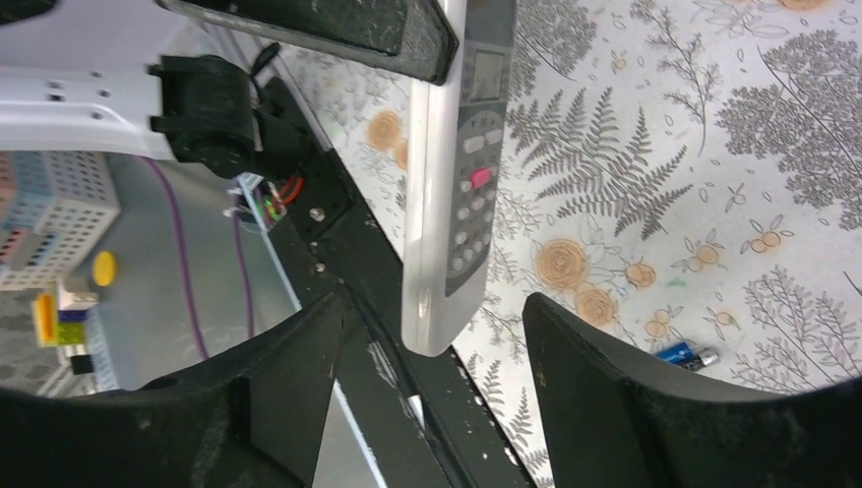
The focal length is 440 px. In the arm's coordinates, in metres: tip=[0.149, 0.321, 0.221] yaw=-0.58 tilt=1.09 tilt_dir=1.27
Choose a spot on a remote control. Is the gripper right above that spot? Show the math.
Remote control: at (456, 109)
Going straight down, the gripper lands at: (442, 303)
Gap right in the image ≈ 0.021 m
Gap up in the image ≈ 0.056 m
Image right, in the arm's axes = (cos(yaw), sin(yaw)) = (cos(-0.58), sin(-0.58)) = (0.836, -0.548)
Image up, in the arm's axes = (-sin(yaw), cos(yaw)) = (0.548, 0.836)
Move = gap right · image right + gap up · image up = 0.021 · (0.836, -0.548) + 0.056 · (0.548, 0.836) = (0.048, 0.035) m
Goal = tip + move = (0.149, 0.321) + (0.048, 0.035) = (0.197, 0.356) m
Distance to move = √(0.048² + 0.035²) = 0.059 m
Lined up (within 0.02 m)? 0.059 ≥ 0.02, so no
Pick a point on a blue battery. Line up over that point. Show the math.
Blue battery: at (677, 353)
Going straight down, the gripper lands at: (442, 303)
Gap right in the image ≈ 0.072 m
Gap up in the image ≈ -0.031 m
Image right, in the arm's axes = (cos(yaw), sin(yaw)) = (cos(-0.58), sin(-0.58)) = (0.836, -0.548)
Image up, in the arm's axes = (-sin(yaw), cos(yaw)) = (0.548, 0.836)
Move = gap right · image right + gap up · image up = 0.072 · (0.836, -0.548) + (-0.031) · (0.548, 0.836) = (0.043, -0.065) m
Goal = tip + move = (0.149, 0.321) + (0.043, -0.065) = (0.192, 0.256) m
Distance to move = √(0.043² + (-0.065)²) = 0.078 m
Lined up before moving (within 0.02 m)? 0.078 ≥ 0.02, so no
